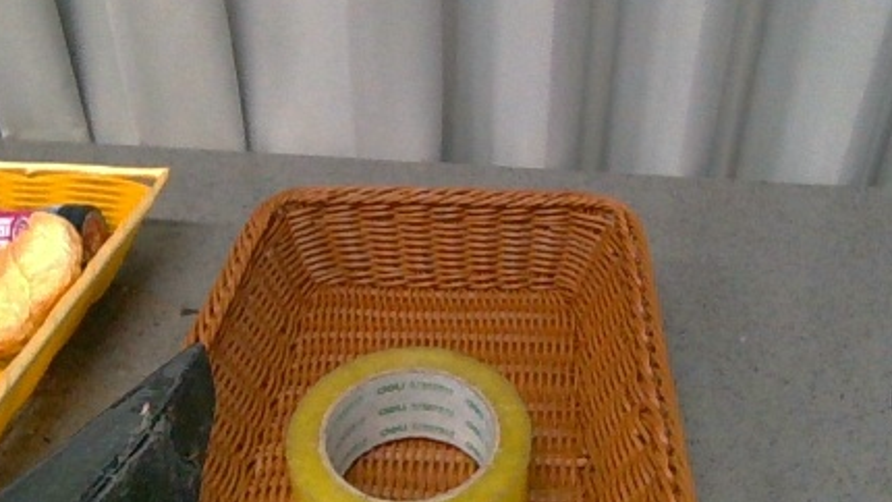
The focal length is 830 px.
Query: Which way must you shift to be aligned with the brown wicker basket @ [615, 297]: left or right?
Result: right
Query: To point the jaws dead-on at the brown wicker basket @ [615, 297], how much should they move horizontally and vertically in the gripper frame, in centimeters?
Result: right: 7.5 / down: 22.8
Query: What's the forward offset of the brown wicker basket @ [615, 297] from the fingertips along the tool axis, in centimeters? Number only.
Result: 30.4
